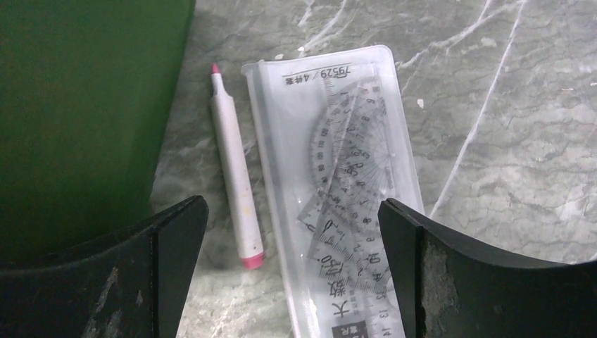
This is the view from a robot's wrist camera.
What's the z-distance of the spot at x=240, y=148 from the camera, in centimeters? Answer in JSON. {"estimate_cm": 16.9}
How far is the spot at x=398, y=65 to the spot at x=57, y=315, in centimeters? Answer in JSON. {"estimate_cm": 17.8}
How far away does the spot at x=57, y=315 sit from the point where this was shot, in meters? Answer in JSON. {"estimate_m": 0.062}
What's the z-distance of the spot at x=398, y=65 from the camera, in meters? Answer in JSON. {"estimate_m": 0.175}
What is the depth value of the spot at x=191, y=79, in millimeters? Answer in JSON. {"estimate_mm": 172}
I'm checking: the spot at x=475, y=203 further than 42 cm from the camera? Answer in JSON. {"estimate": false}
